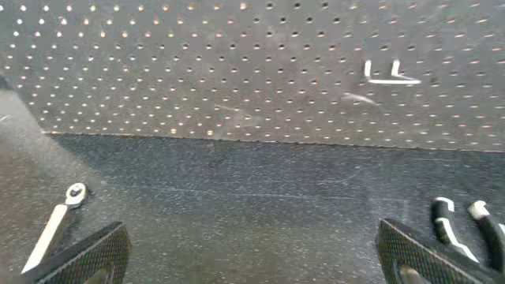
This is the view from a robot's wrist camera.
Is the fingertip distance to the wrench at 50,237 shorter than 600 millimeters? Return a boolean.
true

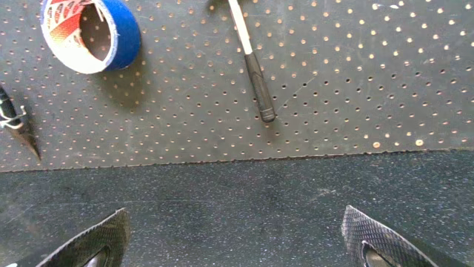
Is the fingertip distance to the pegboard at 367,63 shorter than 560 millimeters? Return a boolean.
true

